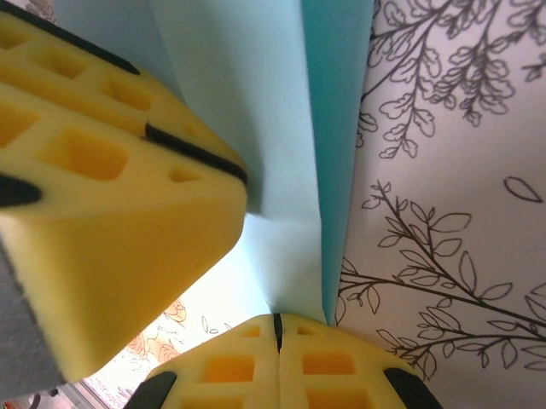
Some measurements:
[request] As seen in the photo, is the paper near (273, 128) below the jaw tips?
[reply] no
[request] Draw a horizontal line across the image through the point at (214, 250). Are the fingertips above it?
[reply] no
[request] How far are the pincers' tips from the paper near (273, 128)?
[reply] 2.3 in
